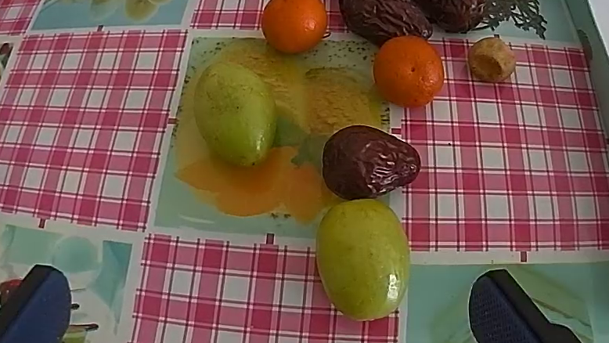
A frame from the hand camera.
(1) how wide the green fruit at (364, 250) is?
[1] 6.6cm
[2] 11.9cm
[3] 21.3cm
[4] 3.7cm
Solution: 4
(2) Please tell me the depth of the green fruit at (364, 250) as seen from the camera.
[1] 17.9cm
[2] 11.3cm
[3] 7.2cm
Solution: 1
